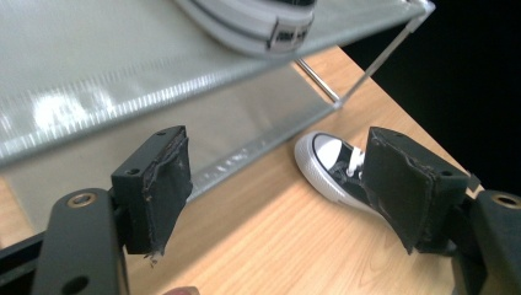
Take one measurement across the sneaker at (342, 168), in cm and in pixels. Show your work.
Actual size: about 7.8 cm
Edges: (327, 198), (353, 147)
Size in pixels = sqrt((353 - 327)^2 + (198 - 147)^2) = 57 px
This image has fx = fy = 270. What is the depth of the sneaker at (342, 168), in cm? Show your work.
Depth = focal length * actual size / size in pixels = 270 * 7.8 / 57 = 36.9 cm
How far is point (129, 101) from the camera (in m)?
0.118
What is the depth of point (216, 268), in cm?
27.4
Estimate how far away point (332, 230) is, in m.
0.344
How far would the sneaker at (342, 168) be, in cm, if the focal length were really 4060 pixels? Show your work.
Depth = focal length * actual size / size in pixels = 4060 * 7.8 / 57 = 555.6 cm
